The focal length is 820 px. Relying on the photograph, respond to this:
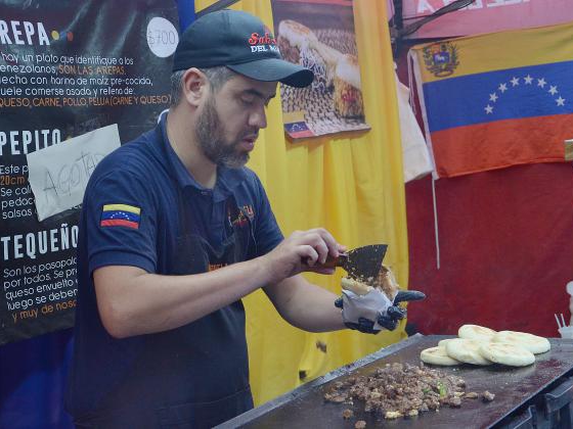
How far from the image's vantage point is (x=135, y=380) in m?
2.32

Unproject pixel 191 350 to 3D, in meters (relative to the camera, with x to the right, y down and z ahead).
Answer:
(-0.28, 0.40, 2.41)

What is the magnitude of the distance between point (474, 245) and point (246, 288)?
444 centimetres

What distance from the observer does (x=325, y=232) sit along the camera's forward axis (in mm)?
2353

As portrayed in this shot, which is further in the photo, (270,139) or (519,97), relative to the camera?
(519,97)

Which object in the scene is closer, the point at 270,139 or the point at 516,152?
the point at 270,139

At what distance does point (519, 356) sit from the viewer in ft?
9.09

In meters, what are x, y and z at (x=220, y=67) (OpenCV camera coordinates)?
(-0.19, -0.43, 2.40)

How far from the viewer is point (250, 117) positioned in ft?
8.05

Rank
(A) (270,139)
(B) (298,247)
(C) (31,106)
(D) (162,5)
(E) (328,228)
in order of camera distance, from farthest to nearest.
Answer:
(E) (328,228)
(A) (270,139)
(D) (162,5)
(C) (31,106)
(B) (298,247)

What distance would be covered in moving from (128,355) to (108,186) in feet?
1.58

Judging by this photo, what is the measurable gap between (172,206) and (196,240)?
0.13 metres

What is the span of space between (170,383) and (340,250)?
622 millimetres

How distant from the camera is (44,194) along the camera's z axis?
3.06m

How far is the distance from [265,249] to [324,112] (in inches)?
91.8

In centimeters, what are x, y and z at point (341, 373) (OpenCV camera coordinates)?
(18, 53, 276)

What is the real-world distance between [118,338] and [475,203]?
4.55 m

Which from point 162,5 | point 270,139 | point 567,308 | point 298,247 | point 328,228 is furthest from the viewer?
point 567,308

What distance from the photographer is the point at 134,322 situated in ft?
7.01

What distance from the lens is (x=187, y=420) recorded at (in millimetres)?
2356

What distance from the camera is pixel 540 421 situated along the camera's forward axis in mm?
2430

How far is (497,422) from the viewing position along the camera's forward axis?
6.97 feet

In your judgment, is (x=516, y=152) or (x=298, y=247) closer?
(x=298, y=247)
